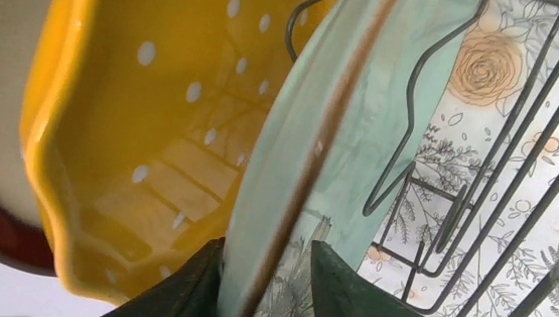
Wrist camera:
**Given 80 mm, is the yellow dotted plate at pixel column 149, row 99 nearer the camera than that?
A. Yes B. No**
B. No

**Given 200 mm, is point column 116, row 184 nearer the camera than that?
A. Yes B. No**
A. Yes

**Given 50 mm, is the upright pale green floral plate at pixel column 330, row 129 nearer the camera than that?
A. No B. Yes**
A. No

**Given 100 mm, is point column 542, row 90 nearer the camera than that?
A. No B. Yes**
A. No

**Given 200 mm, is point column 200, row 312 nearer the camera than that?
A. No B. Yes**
B. Yes

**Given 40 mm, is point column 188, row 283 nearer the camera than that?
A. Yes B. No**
B. No

